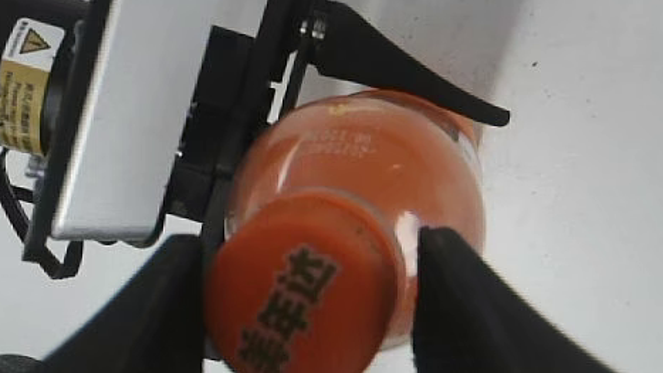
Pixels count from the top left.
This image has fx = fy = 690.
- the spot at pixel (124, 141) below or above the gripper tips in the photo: above
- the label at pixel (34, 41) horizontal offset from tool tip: left 82 mm
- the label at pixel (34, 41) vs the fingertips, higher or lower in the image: higher
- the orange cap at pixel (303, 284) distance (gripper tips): 20 mm
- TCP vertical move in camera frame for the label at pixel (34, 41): up
